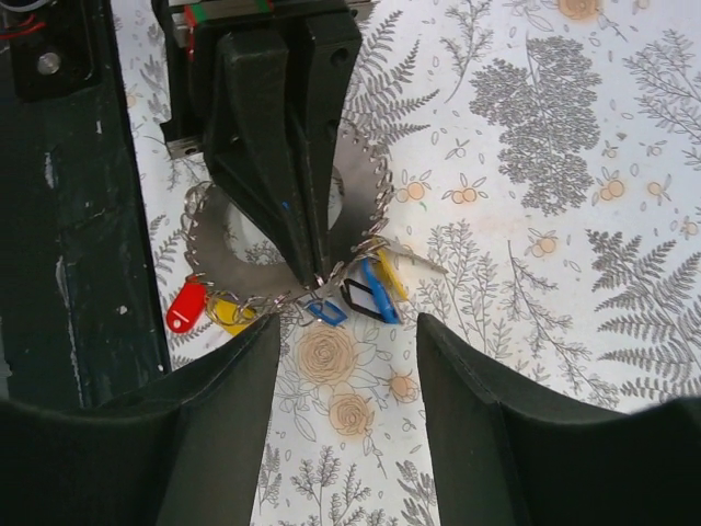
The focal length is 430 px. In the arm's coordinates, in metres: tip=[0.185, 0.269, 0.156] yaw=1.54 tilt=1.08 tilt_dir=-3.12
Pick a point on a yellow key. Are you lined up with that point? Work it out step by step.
Yellow key: at (388, 274)
Spot straight below the gripper: (373, 338)
Error right in the picture ~ 0.011 m
Error up in the picture ~ 0.041 m
Picture right, in the arm's axes = (cos(yaw), sin(yaw)) = (cos(1.54), sin(1.54)) = (0.031, 1.000)
Picture up, in the arm's axes = (-sin(yaw), cos(yaw)) = (-1.000, 0.031)
Move = error right * picture right + error up * picture up = 0.011 * (0.031, 1.000) + 0.041 * (-1.000, 0.031) = (-0.041, 0.012) m
Goal = tip + move = (0.185, 0.269) + (-0.041, 0.012) = (0.144, 0.281) m
Length of the move = sqrt((-0.041)**2 + 0.012**2) = 0.043 m
Lined up (within 0.02 m)? 0.043 >= 0.02, so no
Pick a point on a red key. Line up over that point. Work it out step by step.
Red key: at (188, 306)
Spot straight below the gripper: (373, 338)
Error right in the picture ~ -0.128 m
Error up in the picture ~ 0.022 m
Picture right, in the arm's axes = (cos(yaw), sin(yaw)) = (cos(1.54), sin(1.54)) = (0.031, 1.000)
Picture up, in the arm's axes = (-sin(yaw), cos(yaw)) = (-1.000, 0.031)
Move = error right * picture right + error up * picture up = -0.128 * (0.031, 1.000) + 0.022 * (-1.000, 0.031) = (-0.026, -0.127) m
Goal = tip + move = (0.185, 0.269) + (-0.026, -0.127) = (0.159, 0.142) m
Length of the move = sqrt((-0.026)**2 + (-0.127)**2) = 0.130 m
Lined up before the move (within 0.02 m)? 0.130 >= 0.02, so no
